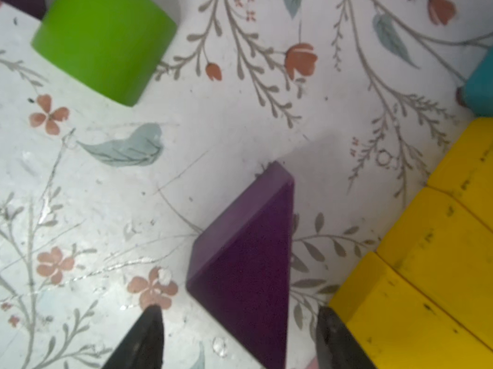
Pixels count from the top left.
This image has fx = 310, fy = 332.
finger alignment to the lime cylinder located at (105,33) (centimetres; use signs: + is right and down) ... [-3.9, -7.6]
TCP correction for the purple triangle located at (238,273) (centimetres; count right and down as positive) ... [-0.1, -1.1]
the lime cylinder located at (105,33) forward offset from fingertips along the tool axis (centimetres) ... 3.1
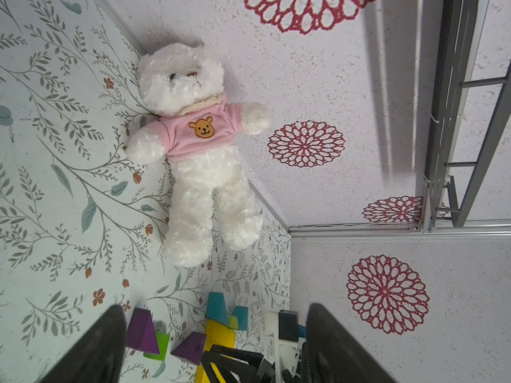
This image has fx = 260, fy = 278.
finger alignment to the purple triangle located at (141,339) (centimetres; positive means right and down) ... [-9.5, 22.5]
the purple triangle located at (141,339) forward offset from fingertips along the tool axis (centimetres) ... 13.0
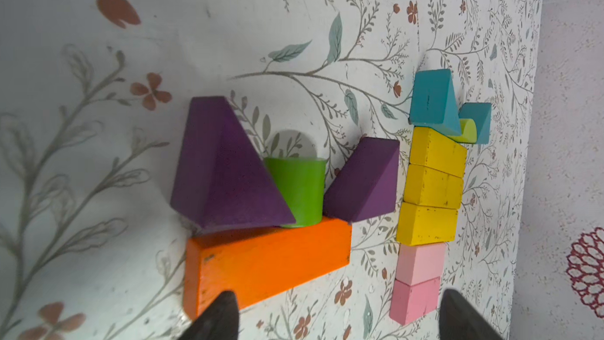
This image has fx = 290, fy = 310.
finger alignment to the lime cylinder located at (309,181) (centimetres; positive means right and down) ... [-1.6, -0.9]
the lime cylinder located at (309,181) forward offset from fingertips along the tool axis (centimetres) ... 5.2
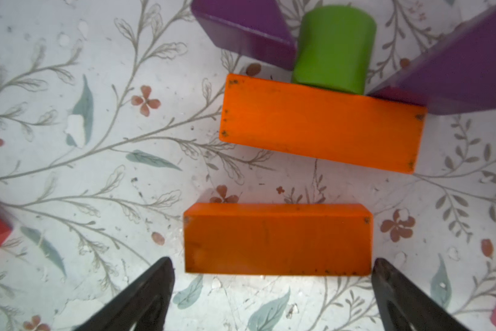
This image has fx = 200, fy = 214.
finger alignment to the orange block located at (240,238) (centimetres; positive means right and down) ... [-1.6, -1.3]
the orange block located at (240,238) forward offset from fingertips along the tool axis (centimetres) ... 0.6
